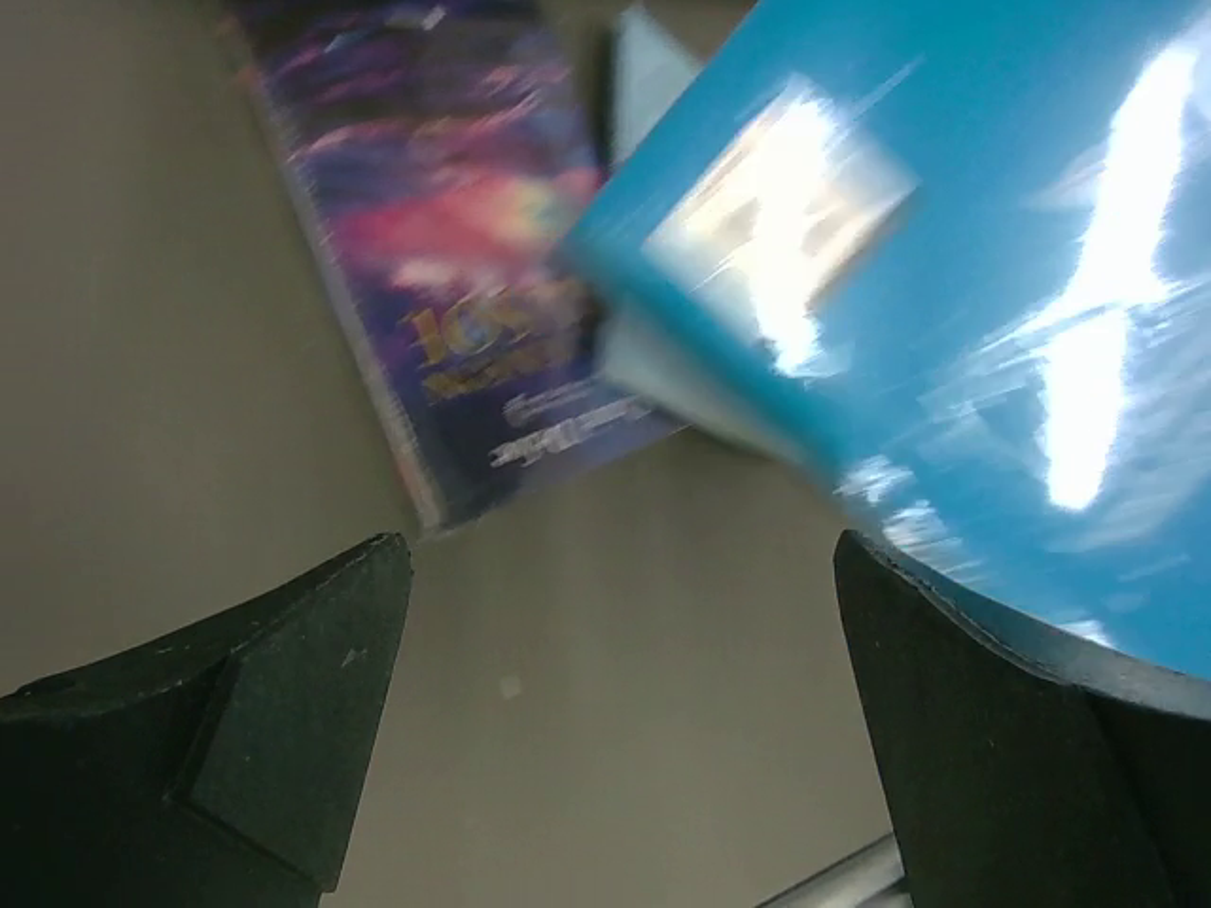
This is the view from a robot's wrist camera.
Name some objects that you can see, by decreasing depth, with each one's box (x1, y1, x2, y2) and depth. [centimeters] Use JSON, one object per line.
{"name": "light blue book", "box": [598, 6, 789, 458], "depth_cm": 37.9}
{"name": "purple book", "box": [229, 0, 672, 530], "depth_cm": 29.6}

